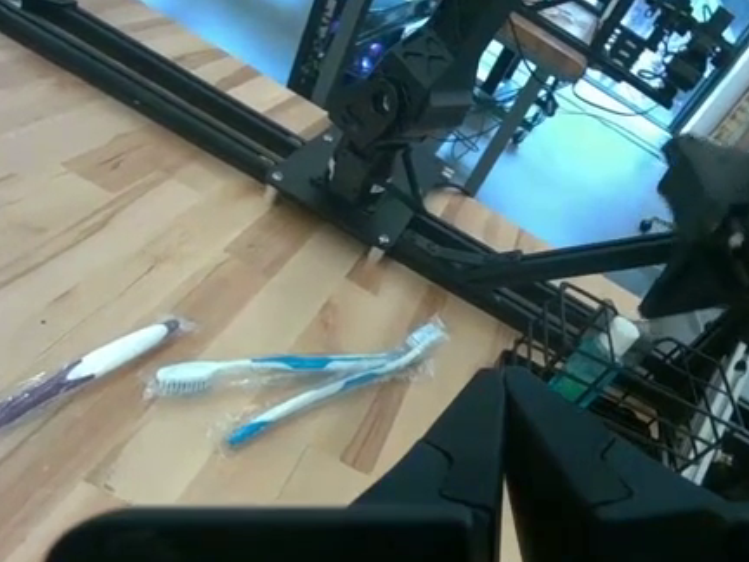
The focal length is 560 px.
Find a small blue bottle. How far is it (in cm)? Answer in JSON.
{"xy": [592, 368], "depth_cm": 41.8}
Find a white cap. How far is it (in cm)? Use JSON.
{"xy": [621, 333], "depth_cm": 41.5}
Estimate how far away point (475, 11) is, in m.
0.40
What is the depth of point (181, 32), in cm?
63.3
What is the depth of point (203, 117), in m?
0.52
